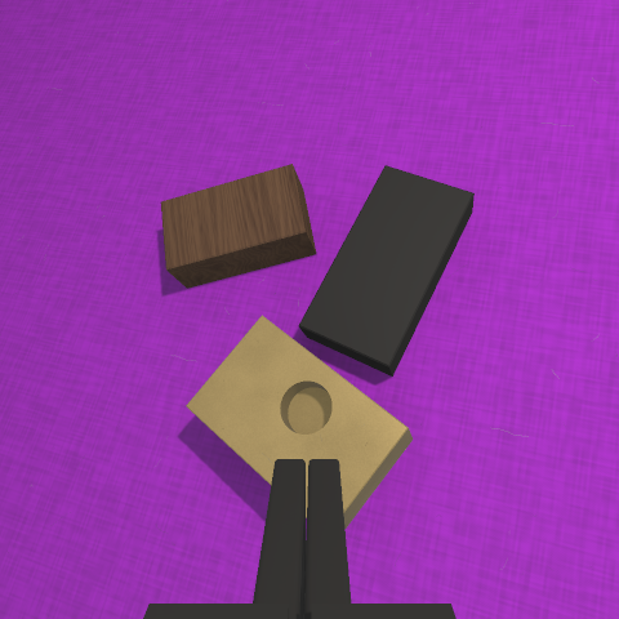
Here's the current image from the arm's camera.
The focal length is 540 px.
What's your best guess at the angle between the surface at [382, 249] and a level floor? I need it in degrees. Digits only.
0
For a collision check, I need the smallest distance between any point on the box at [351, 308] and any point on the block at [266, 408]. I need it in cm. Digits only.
1
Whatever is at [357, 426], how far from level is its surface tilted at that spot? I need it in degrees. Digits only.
0
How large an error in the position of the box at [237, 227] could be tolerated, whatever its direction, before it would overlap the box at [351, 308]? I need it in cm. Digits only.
2
